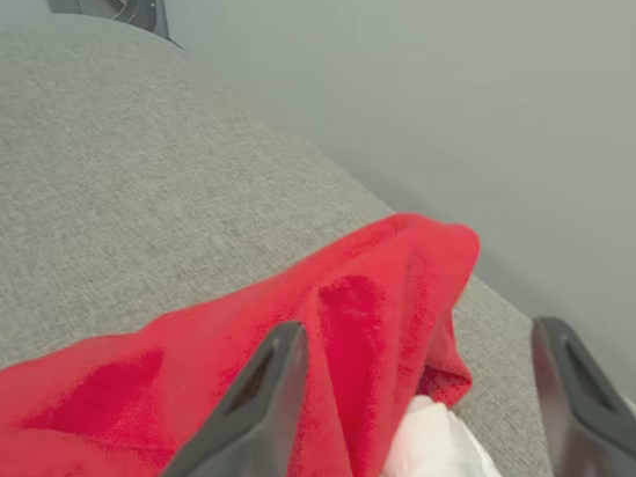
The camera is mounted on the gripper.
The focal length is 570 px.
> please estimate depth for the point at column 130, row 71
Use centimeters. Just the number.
40.3
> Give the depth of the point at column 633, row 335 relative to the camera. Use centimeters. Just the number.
48.1
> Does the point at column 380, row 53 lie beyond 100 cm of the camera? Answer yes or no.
No.
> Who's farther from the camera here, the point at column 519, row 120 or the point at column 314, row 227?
point at column 519, row 120
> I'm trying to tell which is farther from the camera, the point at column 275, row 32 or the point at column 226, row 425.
point at column 275, row 32
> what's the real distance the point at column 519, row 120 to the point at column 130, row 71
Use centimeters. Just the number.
31.0
